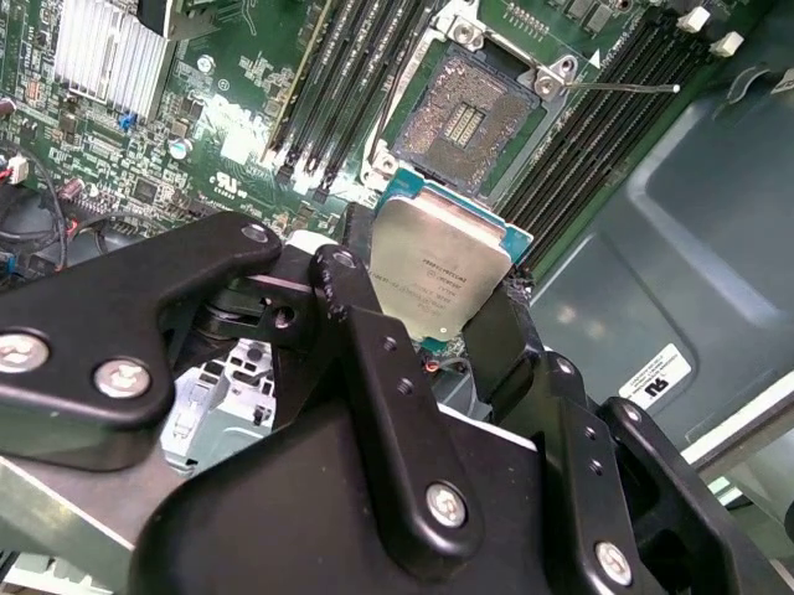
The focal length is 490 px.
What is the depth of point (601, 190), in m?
0.262
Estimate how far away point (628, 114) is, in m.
0.238
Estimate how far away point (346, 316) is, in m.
0.089
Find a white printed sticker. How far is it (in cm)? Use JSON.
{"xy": [668, 368], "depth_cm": 18.7}
